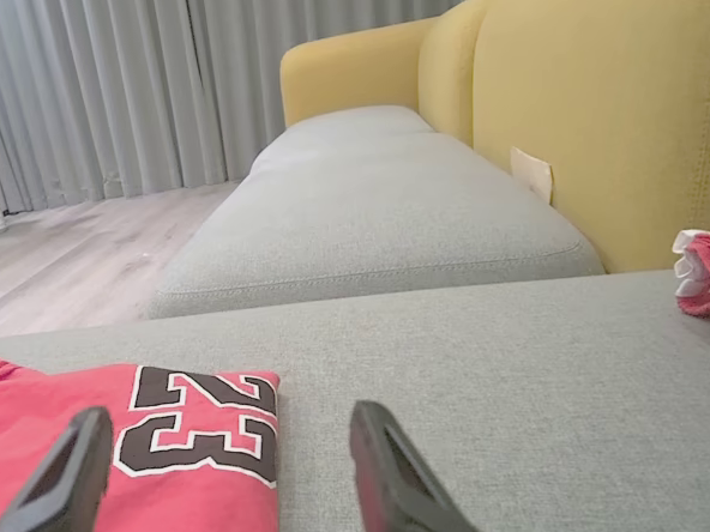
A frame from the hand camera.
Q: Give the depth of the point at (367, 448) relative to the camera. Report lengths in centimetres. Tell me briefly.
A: The distance from the camera to the point at (367, 448) is 9.5 cm.
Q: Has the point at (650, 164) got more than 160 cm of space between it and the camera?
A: No
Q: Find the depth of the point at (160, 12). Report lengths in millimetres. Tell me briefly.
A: The camera sees the point at (160, 12) at a depth of 3689 mm.
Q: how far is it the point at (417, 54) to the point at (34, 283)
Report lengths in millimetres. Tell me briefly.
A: As the crow flies, the point at (417, 54) to the point at (34, 283) is 1910 mm.
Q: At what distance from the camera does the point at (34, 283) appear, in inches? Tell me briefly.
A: Looking through the camera, the point at (34, 283) is about 83.4 in away.
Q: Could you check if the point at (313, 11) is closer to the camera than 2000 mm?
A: No
